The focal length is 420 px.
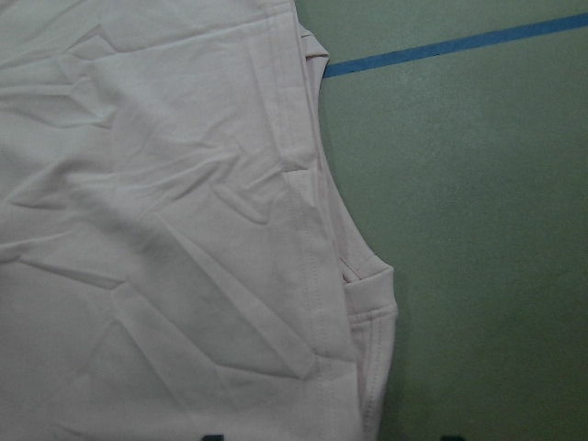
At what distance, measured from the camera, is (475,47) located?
27.1 centimetres

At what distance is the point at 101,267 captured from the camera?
256 millimetres

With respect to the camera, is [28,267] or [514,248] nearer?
[514,248]

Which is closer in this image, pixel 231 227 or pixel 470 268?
pixel 470 268

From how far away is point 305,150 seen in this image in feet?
0.86

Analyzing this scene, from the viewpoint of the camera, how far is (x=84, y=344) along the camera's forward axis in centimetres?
24.0

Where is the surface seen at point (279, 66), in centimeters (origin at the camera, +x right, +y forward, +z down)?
(-1.1, 29.1, -10.5)

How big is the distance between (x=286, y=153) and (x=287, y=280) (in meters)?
0.08

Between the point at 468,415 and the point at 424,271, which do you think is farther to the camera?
the point at 424,271

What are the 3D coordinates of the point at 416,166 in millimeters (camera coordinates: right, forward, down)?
(71, 247, -30)

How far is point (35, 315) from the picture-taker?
0.25 metres

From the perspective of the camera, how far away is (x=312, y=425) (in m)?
0.20

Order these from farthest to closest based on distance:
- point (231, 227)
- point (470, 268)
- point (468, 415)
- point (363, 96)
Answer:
1. point (363, 96)
2. point (231, 227)
3. point (470, 268)
4. point (468, 415)

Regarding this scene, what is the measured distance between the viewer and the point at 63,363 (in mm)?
238

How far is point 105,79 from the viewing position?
0.31m

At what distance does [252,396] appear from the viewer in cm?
21.4

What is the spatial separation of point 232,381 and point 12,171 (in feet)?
0.71

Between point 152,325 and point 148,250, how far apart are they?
0.04 metres

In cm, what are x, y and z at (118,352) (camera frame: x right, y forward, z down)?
(-9.8, 23.5, 7.4)

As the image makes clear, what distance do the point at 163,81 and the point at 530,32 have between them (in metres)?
0.25

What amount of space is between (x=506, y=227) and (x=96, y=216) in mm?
243

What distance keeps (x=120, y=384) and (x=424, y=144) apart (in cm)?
21.7

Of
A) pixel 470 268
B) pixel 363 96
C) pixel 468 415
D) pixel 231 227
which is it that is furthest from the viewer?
pixel 363 96
